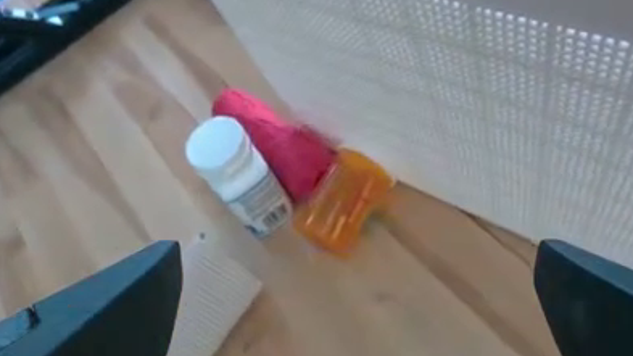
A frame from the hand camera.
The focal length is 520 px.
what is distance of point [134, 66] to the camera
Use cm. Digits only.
52.8
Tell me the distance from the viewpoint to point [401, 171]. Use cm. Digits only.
34.6
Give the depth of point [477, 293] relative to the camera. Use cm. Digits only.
30.8
